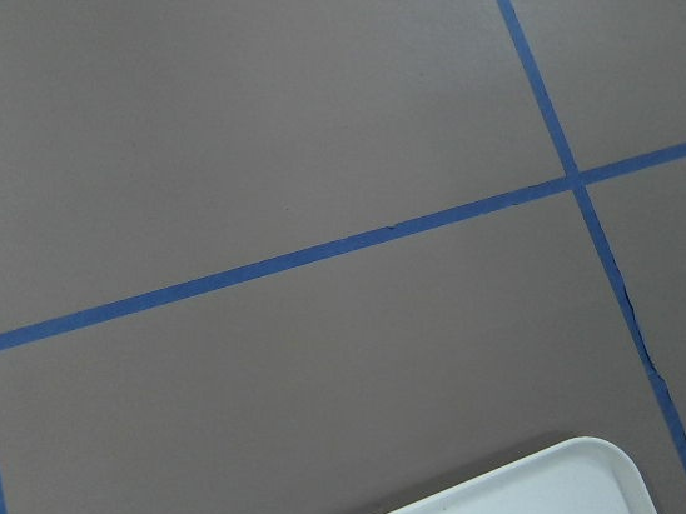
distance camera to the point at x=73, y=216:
14.7 inches.
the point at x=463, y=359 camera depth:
14.4 inches.
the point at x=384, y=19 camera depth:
16.6 inches.
